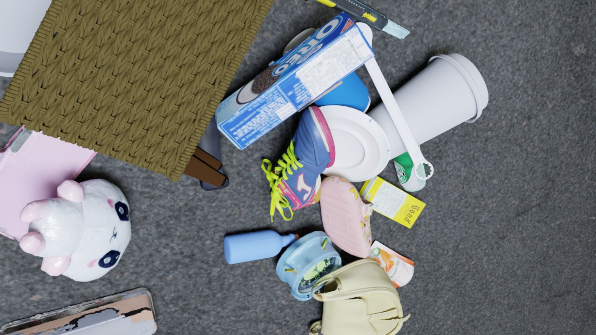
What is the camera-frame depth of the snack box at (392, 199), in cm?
84.1
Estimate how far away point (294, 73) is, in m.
0.552
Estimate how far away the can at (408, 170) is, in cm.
80.7
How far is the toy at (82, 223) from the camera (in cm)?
55.2
